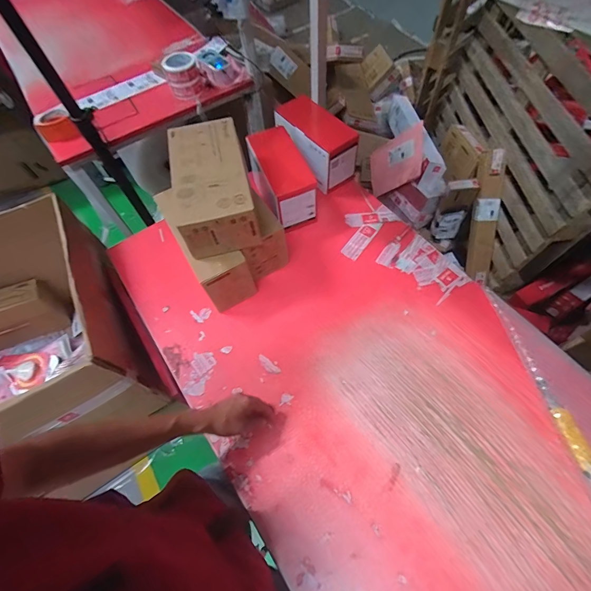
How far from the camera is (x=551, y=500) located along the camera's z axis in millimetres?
589

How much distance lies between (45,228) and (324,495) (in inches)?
38.42

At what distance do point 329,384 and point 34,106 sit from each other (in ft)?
5.488

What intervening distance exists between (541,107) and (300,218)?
128.6 cm

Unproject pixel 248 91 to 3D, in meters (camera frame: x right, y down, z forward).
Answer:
(-0.176, -0.760, 1.220)

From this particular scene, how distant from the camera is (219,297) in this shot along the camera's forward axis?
758mm

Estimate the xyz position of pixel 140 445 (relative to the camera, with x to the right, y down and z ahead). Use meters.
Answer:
(-0.237, 0.229, 0.500)

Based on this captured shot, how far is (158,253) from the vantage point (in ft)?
2.985

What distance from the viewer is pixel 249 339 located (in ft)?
2.545

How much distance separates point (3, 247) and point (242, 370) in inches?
29.54

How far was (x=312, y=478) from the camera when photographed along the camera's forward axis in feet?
2.057

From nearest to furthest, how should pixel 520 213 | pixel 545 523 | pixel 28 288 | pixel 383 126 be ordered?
1. pixel 545 523
2. pixel 28 288
3. pixel 520 213
4. pixel 383 126

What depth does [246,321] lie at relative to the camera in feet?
2.639

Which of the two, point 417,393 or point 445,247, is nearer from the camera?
point 417,393

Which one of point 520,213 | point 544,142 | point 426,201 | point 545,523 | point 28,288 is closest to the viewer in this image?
point 545,523

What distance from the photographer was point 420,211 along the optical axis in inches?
72.19

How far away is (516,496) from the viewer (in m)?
0.599

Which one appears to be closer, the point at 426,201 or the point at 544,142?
the point at 544,142

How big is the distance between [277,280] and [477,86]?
1847mm

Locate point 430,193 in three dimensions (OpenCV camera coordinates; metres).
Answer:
(0.748, -0.564, 1.809)

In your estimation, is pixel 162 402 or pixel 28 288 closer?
pixel 162 402

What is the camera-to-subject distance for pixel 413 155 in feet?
5.935

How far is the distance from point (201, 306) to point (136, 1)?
6.280 ft
